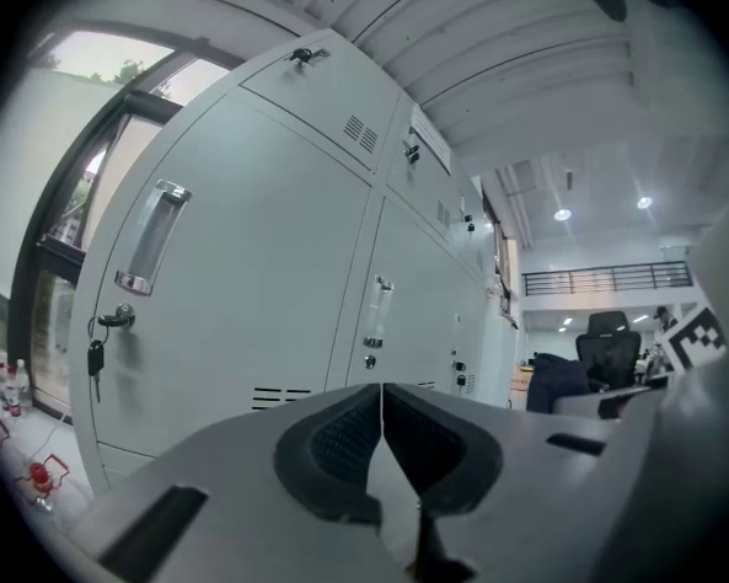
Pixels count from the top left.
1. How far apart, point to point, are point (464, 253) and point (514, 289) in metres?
5.77 m
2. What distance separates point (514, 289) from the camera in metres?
4.54 m
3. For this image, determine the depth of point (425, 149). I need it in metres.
0.43 m
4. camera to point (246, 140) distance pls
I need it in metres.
0.17 m
